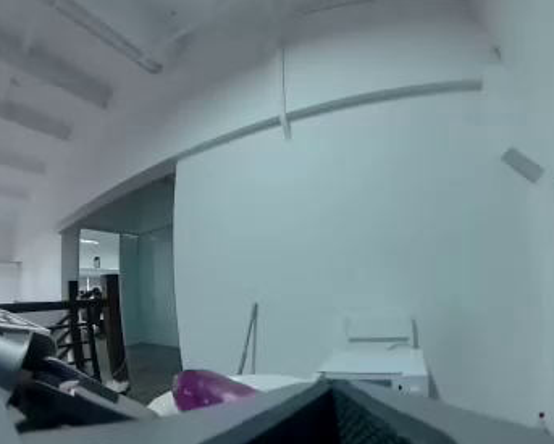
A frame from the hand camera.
1. What's the camera's distance to the point at (486,401) (meters)?
Around 0.73 metres
2. How far into the scene is the point at (449,92), counting from the camera (meters)?
Around 1.14 metres
3. Can you see an eggplant? Yes or no?
Yes
